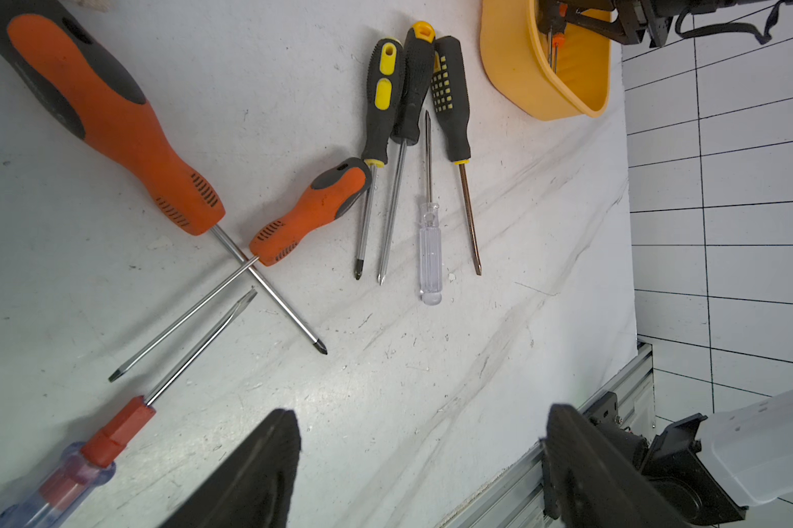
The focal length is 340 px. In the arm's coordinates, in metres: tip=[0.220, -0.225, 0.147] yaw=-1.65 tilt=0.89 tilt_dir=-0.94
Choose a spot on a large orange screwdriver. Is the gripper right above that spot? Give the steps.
Large orange screwdriver: pixel (102, 113)
Where the gripper would land: (410, 418)
Error right in the image ≈ -0.065 m
Error up in the image ≈ 0.093 m
Image right, in the arm's axes = (cos(yaw), sin(yaw)) = (cos(-1.65), sin(-1.65)) = (-0.079, -0.997)
Image up, in the arm's axes = (-sin(yaw), cos(yaw)) = (0.997, -0.079)
Move = error right × image right + error up × image up = -0.065 × (-0.079, -0.997) + 0.093 × (0.997, -0.079) = (0.098, 0.057) m
New position = tip + move = (0.220, -0.225) + (0.098, 0.057) = (0.318, -0.168) m
Length of the move = √(0.098² + 0.057²) = 0.113 m
Lined up (within 0.02 m)? 0.113 ≥ 0.02, so no
